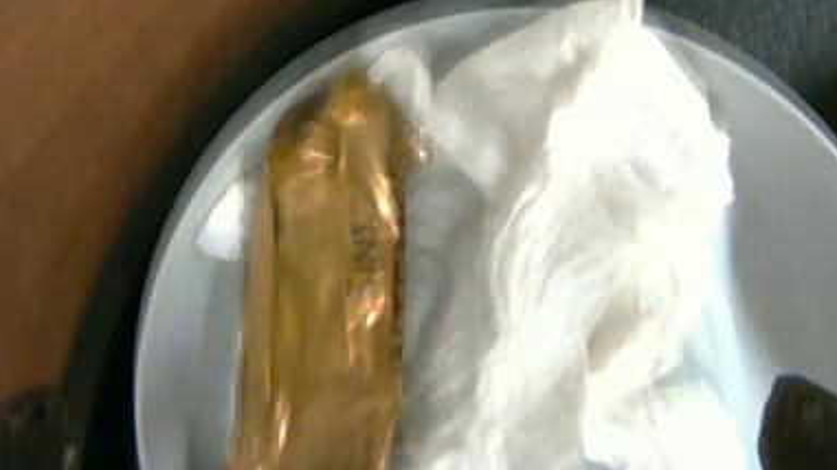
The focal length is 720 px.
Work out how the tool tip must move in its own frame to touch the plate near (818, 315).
Right 10.0 cm / down 3.9 cm / forward 7.2 cm.
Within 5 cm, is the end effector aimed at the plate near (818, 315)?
No.
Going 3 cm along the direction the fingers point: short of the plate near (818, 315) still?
Yes.
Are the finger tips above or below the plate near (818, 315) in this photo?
Below.
